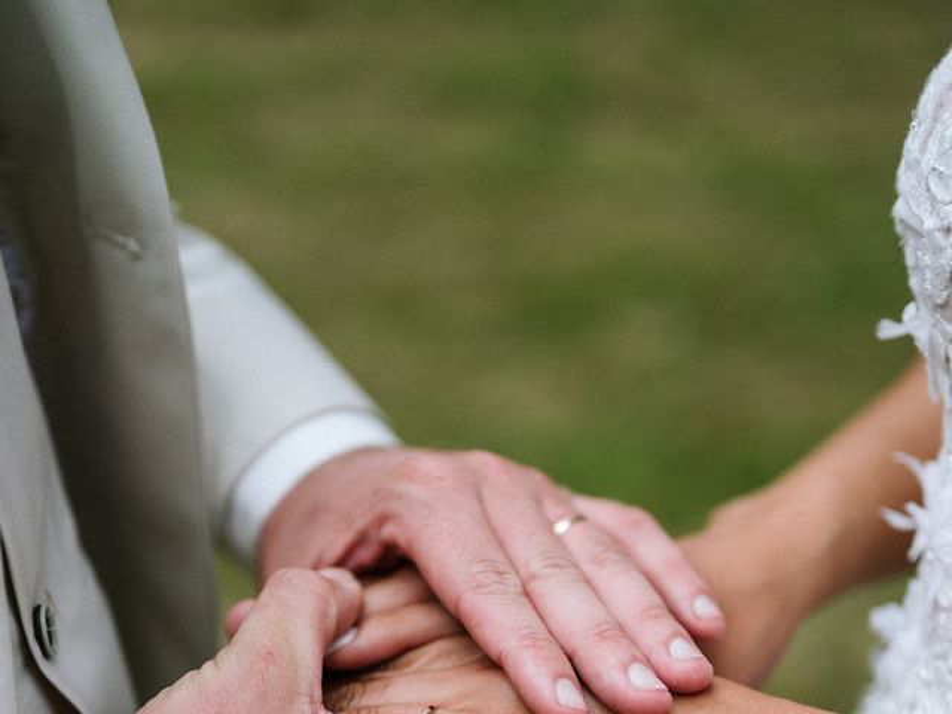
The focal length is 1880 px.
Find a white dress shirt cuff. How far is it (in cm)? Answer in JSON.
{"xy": [293, 470], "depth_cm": 98.1}
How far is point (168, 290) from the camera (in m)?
0.84
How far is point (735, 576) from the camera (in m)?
0.93
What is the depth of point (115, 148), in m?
0.80
